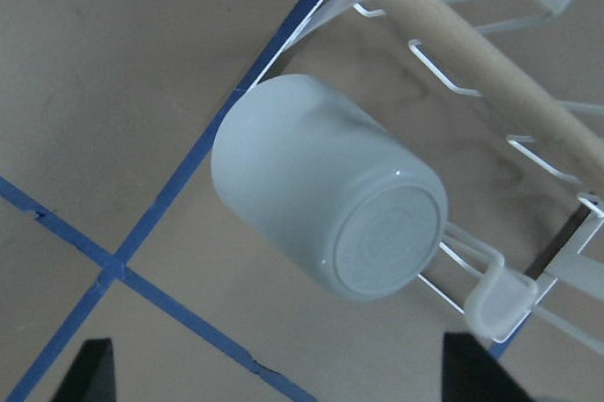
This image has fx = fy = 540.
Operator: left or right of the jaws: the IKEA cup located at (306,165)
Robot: Right.
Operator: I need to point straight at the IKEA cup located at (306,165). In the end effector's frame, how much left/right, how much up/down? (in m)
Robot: 0.013 m right and 0.051 m up.
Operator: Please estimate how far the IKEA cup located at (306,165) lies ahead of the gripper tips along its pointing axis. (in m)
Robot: 0.038 m.
